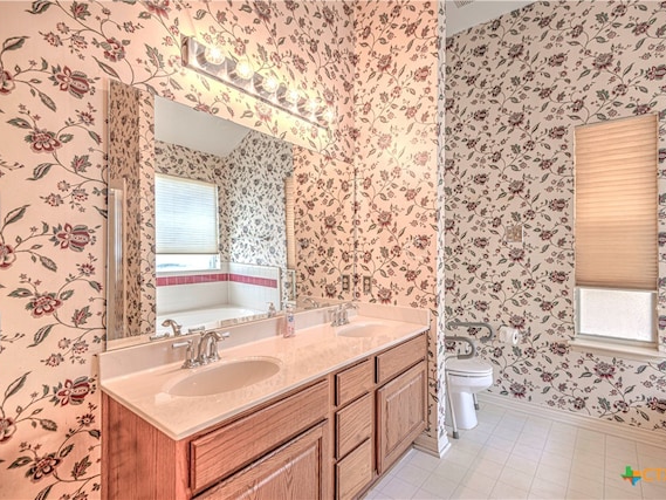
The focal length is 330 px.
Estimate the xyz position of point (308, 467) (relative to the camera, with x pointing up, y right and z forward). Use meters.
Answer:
(-0.82, -0.09, 1.25)

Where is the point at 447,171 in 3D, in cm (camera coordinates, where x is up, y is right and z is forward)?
(70, 104, 294)

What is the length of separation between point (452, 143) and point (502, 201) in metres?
0.69

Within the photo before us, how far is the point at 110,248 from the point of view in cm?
124

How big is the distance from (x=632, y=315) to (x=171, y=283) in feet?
9.60

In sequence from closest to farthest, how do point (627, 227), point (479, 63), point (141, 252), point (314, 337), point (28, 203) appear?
1. point (28, 203)
2. point (141, 252)
3. point (314, 337)
4. point (627, 227)
5. point (479, 63)

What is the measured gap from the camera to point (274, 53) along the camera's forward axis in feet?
6.06

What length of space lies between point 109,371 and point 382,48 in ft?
8.00

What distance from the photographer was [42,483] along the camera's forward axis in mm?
1092

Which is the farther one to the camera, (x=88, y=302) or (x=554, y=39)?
(x=554, y=39)

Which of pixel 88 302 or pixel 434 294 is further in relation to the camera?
pixel 434 294

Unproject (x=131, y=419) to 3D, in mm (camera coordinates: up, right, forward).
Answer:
(-543, -641, 1088)

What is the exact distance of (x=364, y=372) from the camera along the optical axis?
1.56 metres

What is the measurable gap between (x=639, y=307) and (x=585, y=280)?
1.15 ft

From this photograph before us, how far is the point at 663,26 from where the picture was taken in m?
2.05

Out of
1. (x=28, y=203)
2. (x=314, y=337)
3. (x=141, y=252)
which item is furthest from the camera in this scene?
(x=314, y=337)

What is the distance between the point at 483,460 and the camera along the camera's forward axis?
2.00m

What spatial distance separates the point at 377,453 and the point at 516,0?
3.29 metres

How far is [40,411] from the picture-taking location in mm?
1088

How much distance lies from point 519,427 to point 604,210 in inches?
66.3

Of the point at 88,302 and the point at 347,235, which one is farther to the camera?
the point at 347,235

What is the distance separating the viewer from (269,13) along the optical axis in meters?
1.82

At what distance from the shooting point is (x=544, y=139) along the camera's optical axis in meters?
2.47
